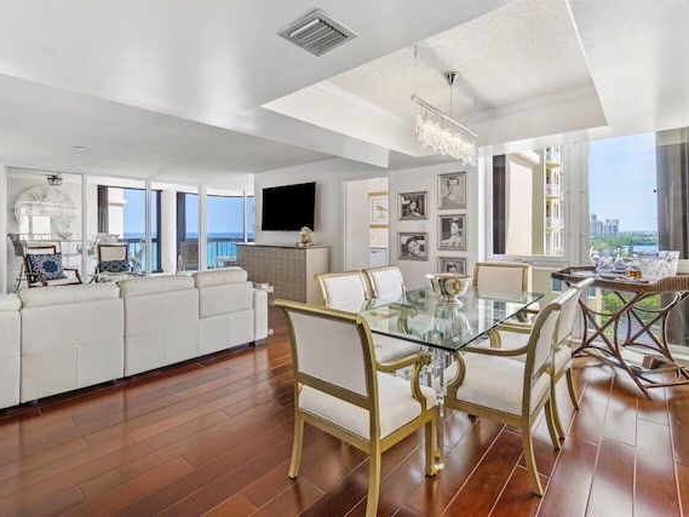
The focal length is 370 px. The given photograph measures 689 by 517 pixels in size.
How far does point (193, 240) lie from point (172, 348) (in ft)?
17.1

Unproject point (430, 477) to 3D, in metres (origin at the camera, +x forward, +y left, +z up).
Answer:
(1.88, -0.43, -1.11)

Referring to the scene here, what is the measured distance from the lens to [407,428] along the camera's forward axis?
66.8 inches

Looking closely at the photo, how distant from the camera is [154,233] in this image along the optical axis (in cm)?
805

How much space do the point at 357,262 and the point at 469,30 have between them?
4.17 m

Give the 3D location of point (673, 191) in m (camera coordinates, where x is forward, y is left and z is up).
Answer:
(3.60, -3.12, 0.63)

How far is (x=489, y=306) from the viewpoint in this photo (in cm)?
276

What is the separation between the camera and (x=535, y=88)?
10.8 ft

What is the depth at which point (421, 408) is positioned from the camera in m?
1.77

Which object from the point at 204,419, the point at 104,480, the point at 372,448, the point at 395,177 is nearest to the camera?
the point at 372,448

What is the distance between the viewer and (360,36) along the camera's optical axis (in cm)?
184

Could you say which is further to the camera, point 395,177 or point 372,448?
point 395,177

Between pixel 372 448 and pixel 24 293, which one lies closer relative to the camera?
pixel 372 448

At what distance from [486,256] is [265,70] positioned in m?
3.54

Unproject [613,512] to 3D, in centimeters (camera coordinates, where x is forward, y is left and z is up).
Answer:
(169, -120, -114)

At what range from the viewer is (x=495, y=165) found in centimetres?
463

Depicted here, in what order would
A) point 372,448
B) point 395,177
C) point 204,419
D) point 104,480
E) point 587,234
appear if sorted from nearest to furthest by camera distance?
1. point 372,448
2. point 104,480
3. point 204,419
4. point 587,234
5. point 395,177

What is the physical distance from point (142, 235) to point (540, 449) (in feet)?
25.2

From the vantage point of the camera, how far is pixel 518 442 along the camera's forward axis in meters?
2.23

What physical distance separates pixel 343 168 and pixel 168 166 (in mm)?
3010

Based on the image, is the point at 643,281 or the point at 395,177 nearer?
the point at 643,281

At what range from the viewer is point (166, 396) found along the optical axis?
279cm

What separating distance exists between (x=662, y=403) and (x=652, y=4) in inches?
105
